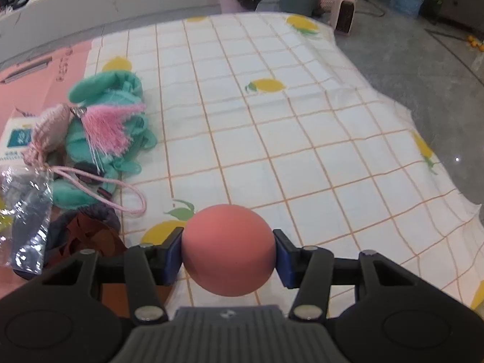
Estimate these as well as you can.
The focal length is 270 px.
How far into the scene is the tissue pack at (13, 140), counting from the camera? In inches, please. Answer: 9.4 inches
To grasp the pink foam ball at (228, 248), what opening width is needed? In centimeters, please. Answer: 4.3 centimeters
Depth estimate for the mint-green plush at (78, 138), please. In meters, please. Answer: 0.248 meters
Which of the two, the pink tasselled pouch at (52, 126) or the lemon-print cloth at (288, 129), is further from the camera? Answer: the lemon-print cloth
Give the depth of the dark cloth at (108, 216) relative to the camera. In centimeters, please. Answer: 20.9 centimeters
